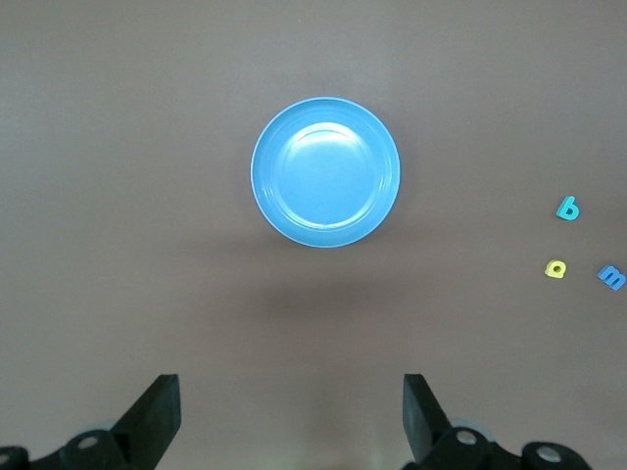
1. Report the depth value at the surface at (519,201). Roughly is fine. Spell it out.
five hundred thirty-one millimetres
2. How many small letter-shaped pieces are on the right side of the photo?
There are three small letter-shaped pieces.
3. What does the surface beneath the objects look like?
Plain, smooth, greyish-brown
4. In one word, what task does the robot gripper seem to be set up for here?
Sorting
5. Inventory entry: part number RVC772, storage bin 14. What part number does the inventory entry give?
RVC772
